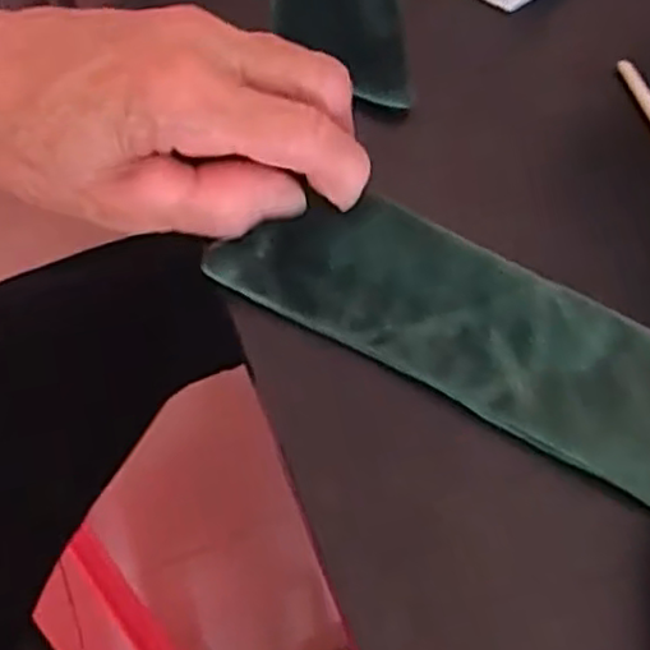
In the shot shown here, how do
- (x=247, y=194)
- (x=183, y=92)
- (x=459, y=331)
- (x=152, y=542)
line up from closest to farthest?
(x=183, y=92), (x=247, y=194), (x=459, y=331), (x=152, y=542)

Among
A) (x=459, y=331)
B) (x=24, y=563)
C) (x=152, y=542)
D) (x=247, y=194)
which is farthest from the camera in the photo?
(x=152, y=542)

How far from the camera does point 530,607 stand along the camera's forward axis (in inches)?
10.49

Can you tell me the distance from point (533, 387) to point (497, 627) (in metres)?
0.073

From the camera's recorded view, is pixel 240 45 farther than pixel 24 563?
No

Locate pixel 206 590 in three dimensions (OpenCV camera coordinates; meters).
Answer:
(-0.139, 0.304, 1.010)

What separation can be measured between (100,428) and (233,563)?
529mm

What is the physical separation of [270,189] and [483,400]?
0.096 metres

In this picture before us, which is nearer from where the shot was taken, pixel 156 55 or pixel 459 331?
pixel 156 55

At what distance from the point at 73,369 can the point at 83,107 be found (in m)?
0.310

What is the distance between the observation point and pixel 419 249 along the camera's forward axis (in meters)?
0.292

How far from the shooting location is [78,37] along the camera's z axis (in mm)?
235

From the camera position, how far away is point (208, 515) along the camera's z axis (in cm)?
102.5

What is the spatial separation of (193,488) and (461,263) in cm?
79.7

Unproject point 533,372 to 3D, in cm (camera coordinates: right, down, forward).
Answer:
(6.8, 1.5, 28.4)

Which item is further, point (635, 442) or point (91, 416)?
point (91, 416)

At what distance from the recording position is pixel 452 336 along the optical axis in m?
0.284

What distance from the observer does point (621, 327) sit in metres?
0.291

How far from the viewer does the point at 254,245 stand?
0.283 m

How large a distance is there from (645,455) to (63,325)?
351mm

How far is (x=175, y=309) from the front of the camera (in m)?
0.523

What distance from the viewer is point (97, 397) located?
520 millimetres

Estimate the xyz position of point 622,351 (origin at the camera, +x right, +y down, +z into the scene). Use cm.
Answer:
(9.8, 0.8, 28.9)
